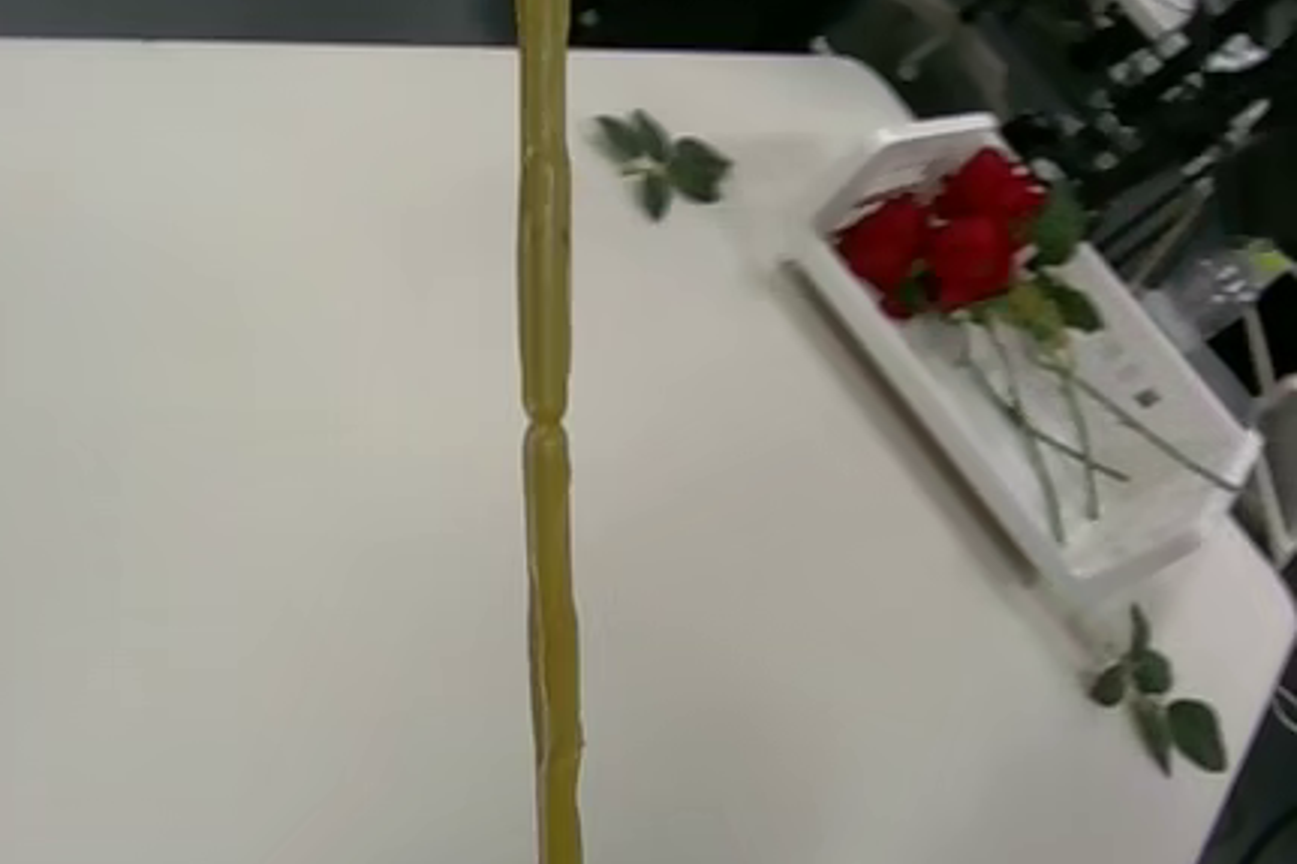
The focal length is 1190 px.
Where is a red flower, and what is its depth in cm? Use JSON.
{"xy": [964, 260], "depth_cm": 90.8}
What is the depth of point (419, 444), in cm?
58.9
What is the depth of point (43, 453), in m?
0.470
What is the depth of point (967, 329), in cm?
100.9
